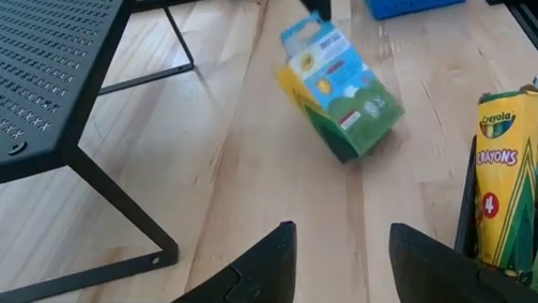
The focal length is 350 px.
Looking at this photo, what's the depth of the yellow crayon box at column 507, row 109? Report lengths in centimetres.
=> about 19 cm
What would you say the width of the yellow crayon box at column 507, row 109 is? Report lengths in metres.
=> about 0.03 m
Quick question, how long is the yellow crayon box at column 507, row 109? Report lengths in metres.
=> about 0.10 m
